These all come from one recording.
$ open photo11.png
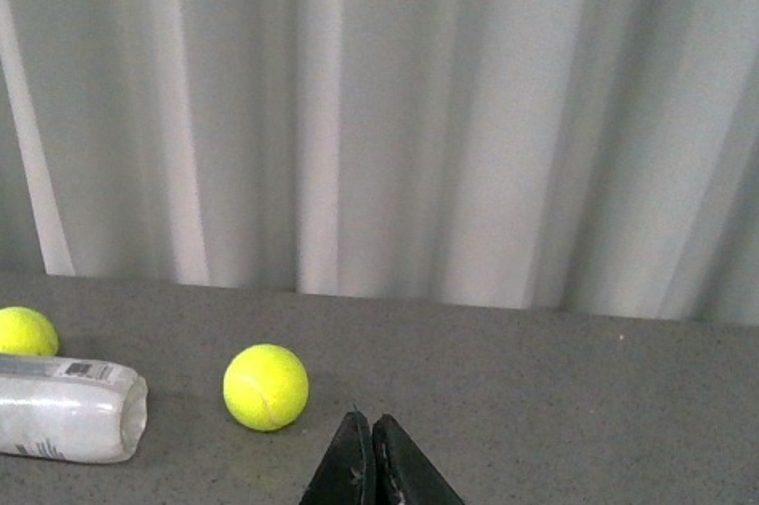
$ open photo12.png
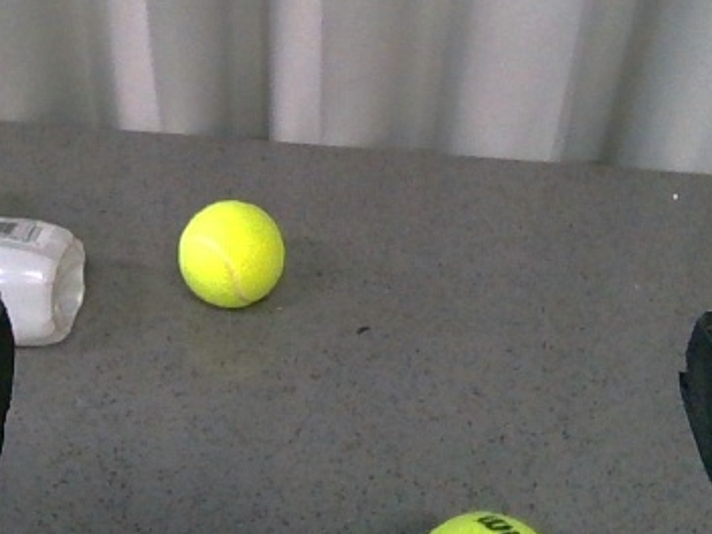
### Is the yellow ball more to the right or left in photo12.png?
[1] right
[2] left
2

